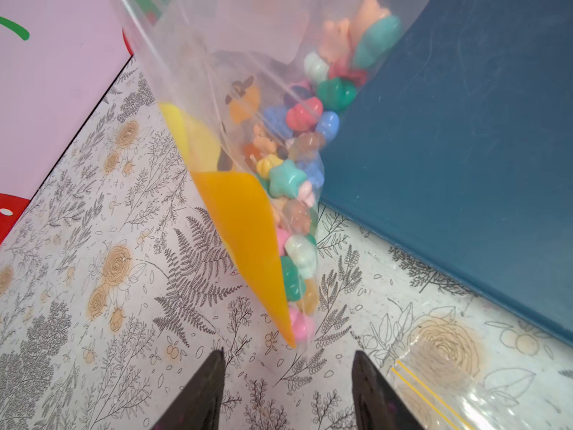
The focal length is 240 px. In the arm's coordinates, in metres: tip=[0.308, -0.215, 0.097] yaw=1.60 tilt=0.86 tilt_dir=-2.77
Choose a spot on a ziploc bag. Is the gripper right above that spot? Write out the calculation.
Ziploc bag: pixel (447, 400)
Going straight down, the gripper lands at: (334, 337)
Gap right in the image ≈ 0.064 m
Gap up in the image ≈ -0.030 m
Image right, in the arm's axes = (cos(yaw), sin(yaw)) = (cos(1.60), sin(1.60)) = (-0.029, 1.000)
Image up, in the arm's axes = (-sin(yaw), cos(yaw)) = (-1.000, -0.029)
Move = gap right * image right + gap up * image up = 0.064 * (-0.029, 1.000) + (-0.030) * (-1.000, -0.029) = (0.028, 0.065) m
Target = tip + move = (0.308, -0.215) + (0.028, 0.065) = (0.336, -0.150) m
Length of the move = sqrt(0.028^2 + 0.065^2) = 0.071 m
Lined up (within 0.02 m)? 0.071 >= 0.02, so no
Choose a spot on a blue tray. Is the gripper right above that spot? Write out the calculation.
Blue tray: pixel (483, 157)
Going straight down, the gripper lands at: (334, 337)
Gap right in the image ≈ 0.108 m
Gap up in the image ≈ 0.106 m
Image right, in the arm's axes = (cos(yaw), sin(yaw)) = (cos(1.60), sin(1.60)) = (-0.029, 1.000)
Image up, in the arm's axes = (-sin(yaw), cos(yaw)) = (-1.000, -0.029)
Move = gap right * image right + gap up * image up = 0.108 * (-0.029, 1.000) + 0.106 * (-1.000, -0.029) = (-0.109, 0.105) m
Target = tip + move = (0.308, -0.215) + (-0.109, 0.105) = (0.199, -0.110) m
Length of the move = sqrt((-0.109)^2 + 0.105^2) = 0.151 m
Lined up (within 0.02 m)? 0.151 >= 0.02, so no
